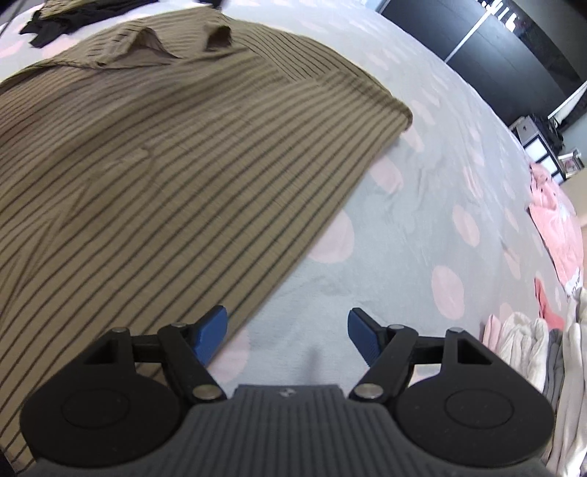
> Check: the spot at pixel (198, 339) nearer than 6.2 centimeters to camera? Reply YES or NO.
NO
> Camera-to-spot at pixel (203, 210) range?
The depth is 19.5 centimeters.
> Say the depth of the spot at pixel (197, 97).
Its depth is about 23.7 centimeters.
> I want to know how far the spot at pixel (215, 218) is from the camera.
Close to 19.6 centimeters.
